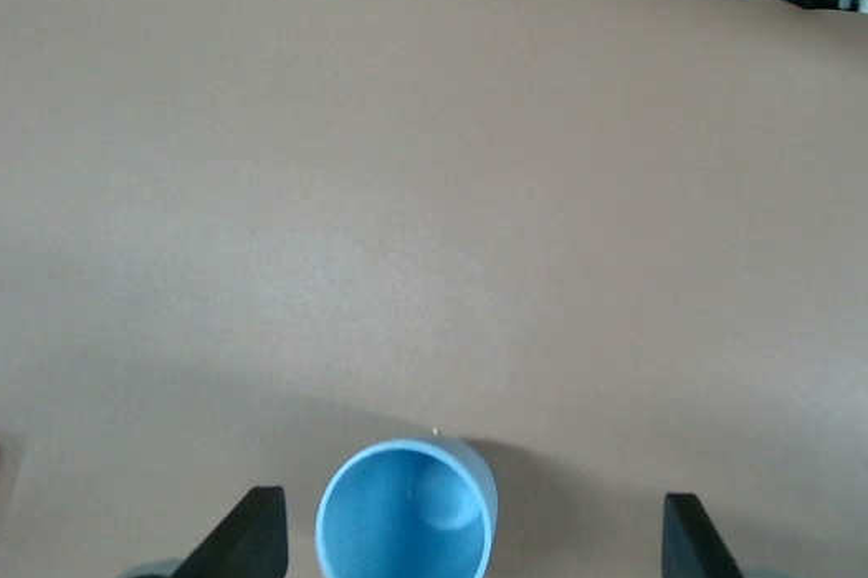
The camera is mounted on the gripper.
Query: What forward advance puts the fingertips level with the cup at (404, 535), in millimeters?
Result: 187 millimeters.
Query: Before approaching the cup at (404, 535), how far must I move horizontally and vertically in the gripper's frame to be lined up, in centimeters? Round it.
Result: 5 centimeters left, 9 centimeters down.
